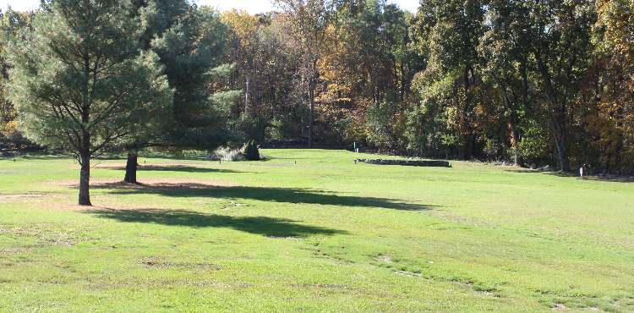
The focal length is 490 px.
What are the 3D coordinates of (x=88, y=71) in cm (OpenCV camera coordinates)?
(-813, -302, 1755)

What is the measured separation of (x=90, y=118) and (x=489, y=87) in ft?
133

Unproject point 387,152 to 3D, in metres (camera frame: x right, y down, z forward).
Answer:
(8.66, -0.47, 60.50)

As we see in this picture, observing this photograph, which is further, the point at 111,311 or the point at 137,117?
the point at 137,117

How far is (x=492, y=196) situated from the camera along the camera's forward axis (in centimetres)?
2347

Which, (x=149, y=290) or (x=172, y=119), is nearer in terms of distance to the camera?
(x=149, y=290)

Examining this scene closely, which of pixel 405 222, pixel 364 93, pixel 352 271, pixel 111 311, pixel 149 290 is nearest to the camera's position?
pixel 111 311

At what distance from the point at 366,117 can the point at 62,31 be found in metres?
47.3

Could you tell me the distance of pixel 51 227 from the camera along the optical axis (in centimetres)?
1216

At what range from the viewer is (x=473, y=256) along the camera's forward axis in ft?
37.2

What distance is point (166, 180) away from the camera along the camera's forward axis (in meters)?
29.4

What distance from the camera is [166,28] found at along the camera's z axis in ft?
89.5

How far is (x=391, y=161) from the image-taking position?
45.5 meters

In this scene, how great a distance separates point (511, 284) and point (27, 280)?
8081 millimetres

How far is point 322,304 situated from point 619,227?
1217 centimetres

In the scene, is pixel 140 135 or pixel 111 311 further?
pixel 140 135

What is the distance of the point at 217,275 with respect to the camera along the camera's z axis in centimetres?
846

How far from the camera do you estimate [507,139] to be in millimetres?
48469

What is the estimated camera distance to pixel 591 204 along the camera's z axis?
21031 millimetres

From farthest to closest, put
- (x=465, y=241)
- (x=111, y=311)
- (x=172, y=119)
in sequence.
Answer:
(x=172, y=119)
(x=465, y=241)
(x=111, y=311)

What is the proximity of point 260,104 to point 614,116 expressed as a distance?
168 ft

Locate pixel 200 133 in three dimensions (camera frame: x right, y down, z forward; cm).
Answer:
(-623, -125, 2645)

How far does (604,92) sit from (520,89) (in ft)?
35.2
